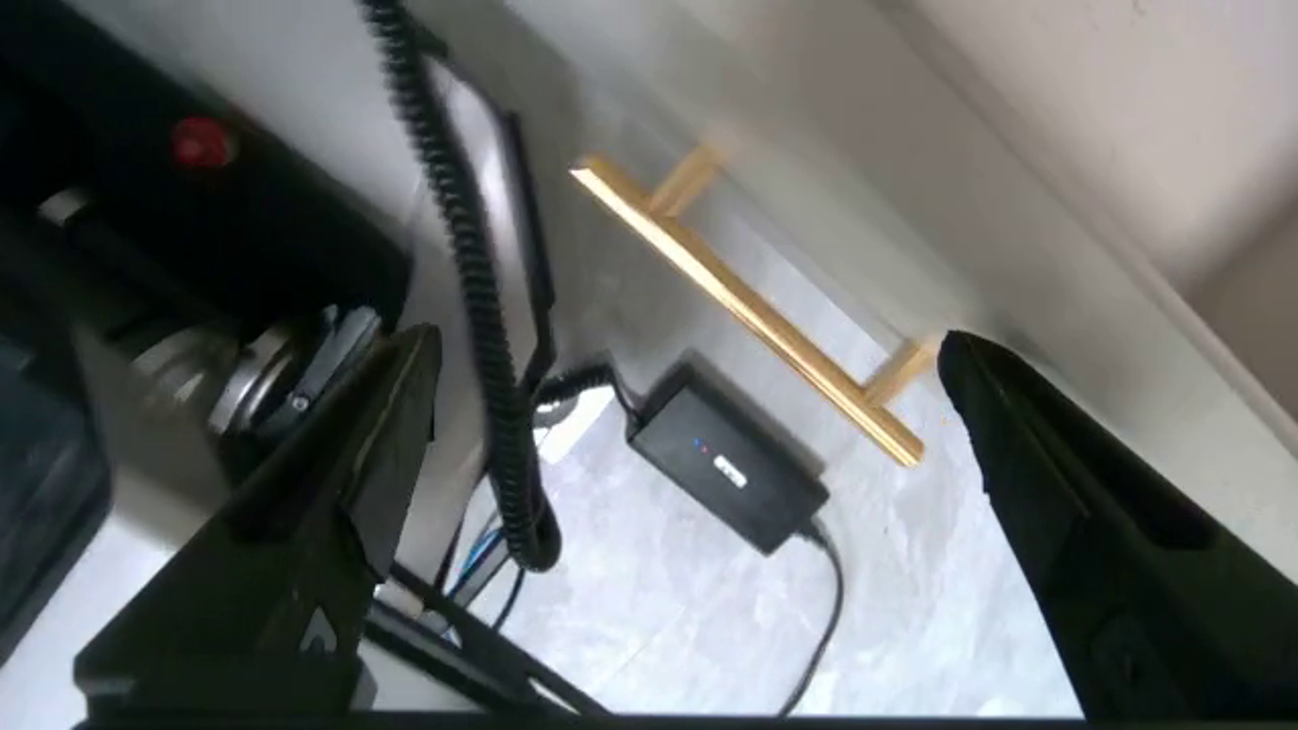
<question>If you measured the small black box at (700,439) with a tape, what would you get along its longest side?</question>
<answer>~21.4 cm.</answer>
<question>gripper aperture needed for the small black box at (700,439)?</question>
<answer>~10.0 cm.</answer>
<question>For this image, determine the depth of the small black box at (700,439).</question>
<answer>~67.8 cm.</answer>
